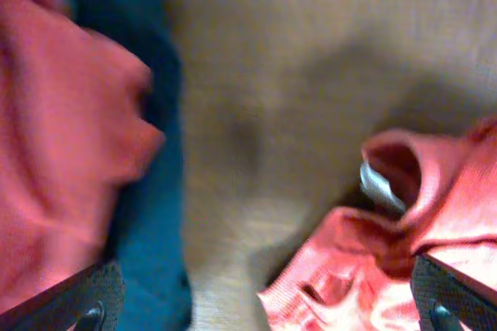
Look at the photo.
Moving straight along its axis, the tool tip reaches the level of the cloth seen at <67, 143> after 0.7cm.
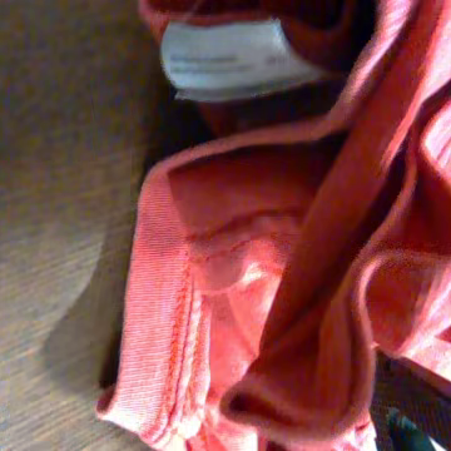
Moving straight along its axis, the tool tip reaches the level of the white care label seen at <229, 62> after 0.6cm.
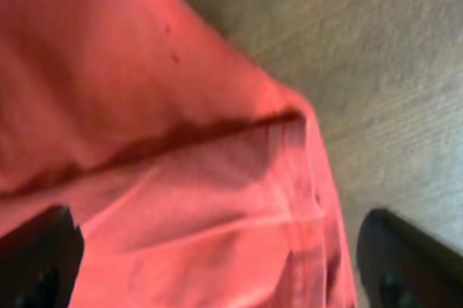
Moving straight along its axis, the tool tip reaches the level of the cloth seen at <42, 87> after 10.9cm.
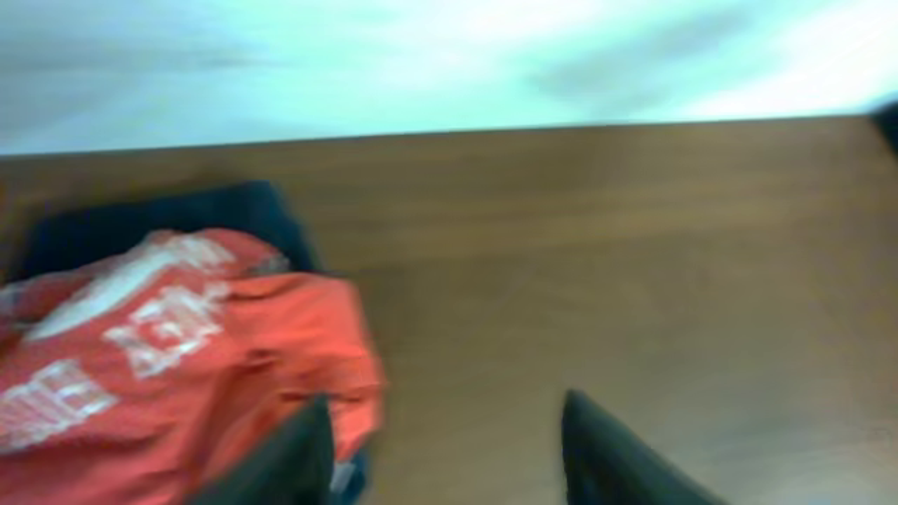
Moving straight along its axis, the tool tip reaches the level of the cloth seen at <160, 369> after 16.4cm.
